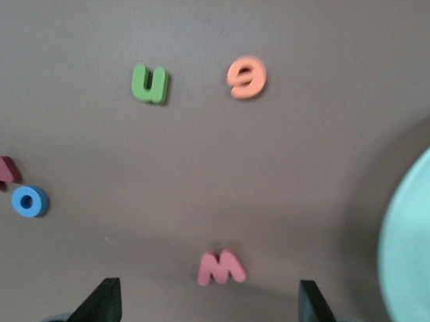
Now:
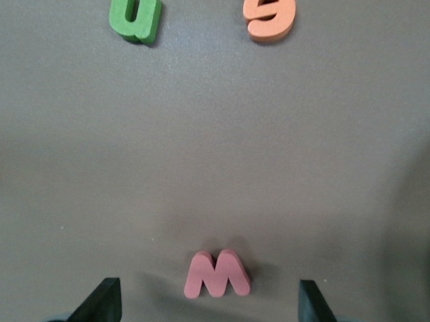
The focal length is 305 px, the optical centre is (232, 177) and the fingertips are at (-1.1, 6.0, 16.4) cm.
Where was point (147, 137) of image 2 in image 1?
[163, 169]
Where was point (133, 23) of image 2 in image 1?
[149, 91]
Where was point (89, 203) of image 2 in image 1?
[124, 220]
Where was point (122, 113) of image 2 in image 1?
[143, 154]
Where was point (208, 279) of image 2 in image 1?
[215, 271]
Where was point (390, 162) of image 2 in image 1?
[345, 176]
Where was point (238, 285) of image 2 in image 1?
[237, 275]
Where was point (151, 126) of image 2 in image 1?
[165, 161]
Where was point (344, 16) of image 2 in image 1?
[303, 78]
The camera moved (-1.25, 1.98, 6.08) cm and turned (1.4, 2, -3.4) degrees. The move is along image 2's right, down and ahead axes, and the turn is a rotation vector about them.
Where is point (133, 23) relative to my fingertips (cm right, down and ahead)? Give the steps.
In image 1: (149, 91)
Lens distortion: small
Without the rotation = (149, 91) rotated by (-1.4, -2, 3.4) degrees = (143, 93)
Shift in y = 93 - 23 = 70 px
Pixels from centre = 93 - 177 = -84 px
Depth = (focal length × move down - pixels from centre × move ahead) / shift = (305 × 1.98 - (-84) × 6.08) / 70 = (603.9 - (-510.72)) / 70 = 1114.62 / 70 = 15.9 cm
Right of the camera ≈ -5.3 cm
Down from the camera ≈ -8.1 cm
Offset = (right, down, depth) - fingertips = (-5.3, -8.1, 15.9) - (-1.1, 6.0, 16.4) = (-4.2, -14.1, -0.5) cm
Would the fingertips close on that exact spot? no
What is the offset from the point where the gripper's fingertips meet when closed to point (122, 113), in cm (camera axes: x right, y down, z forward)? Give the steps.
In image 1: (143, 154)
Lens distortion: small
Without the rotation = (143, 154) rotated by (-1.4, -2, 3.4) degrees = (133, 156)
Shift in y = 156 - 113 = 43 px
Pixels from centre = 156 - 177 = -21 px
Depth = (focal length × move down - pixels from centre × move ahead) / shift = (305 × 1.98 - (-21) × 6.08) / 43 = (603.9 - (-127.68)) / 43 = 731.58 / 43 = 17.0 cm
Right of the camera = (x - centre x) × depth / focal length = (122 - 232) × 17.0 / 305 = -6.1 cm
Down from the camera = (y - centre y) × depth / focal length = (113 - 177) × 17.0 / 305 = -3.6 cm
Offset = (right, down, depth) - fingertips = (-6.1, -3.6, 17.0) - (-1.1, 6.0, 16.4) = (-5.0, -9.6, 0.6) cm
Would the fingertips close on that exact spot? no
